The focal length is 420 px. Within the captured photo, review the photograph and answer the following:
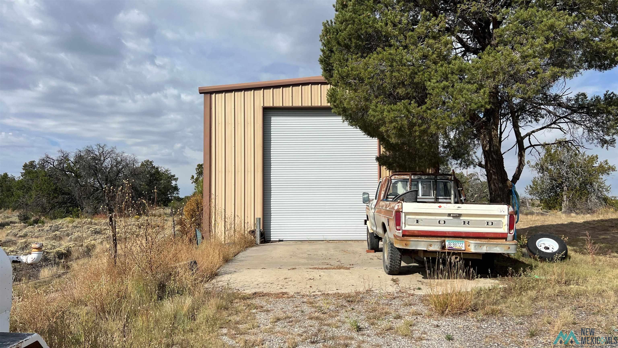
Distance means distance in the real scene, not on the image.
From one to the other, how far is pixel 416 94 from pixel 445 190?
7.48 feet

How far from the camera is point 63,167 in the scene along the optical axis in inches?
1143

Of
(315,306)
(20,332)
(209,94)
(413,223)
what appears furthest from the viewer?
(209,94)

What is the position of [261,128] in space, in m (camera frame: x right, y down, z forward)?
(-1.69, -1.61, 14.86)

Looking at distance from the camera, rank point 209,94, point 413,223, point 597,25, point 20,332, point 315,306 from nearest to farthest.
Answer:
point 20,332
point 315,306
point 413,223
point 597,25
point 209,94

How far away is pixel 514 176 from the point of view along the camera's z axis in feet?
35.2

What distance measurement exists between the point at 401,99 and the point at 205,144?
7.83 metres

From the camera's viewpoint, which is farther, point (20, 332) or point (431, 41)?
point (431, 41)

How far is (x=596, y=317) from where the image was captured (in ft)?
15.9

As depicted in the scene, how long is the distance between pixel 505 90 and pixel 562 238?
3.60 m

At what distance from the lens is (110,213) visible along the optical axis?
7543 mm

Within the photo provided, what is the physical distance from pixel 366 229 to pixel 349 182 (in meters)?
1.81

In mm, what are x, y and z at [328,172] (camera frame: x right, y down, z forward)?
(731, -56, 15383)

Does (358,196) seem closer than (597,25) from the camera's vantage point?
No

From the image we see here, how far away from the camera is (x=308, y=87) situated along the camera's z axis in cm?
1497

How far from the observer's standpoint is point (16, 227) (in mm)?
23125

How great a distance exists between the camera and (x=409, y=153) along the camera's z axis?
38.1 ft

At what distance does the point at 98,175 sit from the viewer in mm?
28938

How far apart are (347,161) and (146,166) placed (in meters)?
22.4

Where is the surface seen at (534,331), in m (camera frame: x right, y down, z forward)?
(2.37, 1.66, 4.39)

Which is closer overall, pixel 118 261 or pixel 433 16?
pixel 118 261

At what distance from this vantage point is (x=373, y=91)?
9484 mm

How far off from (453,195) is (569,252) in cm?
402
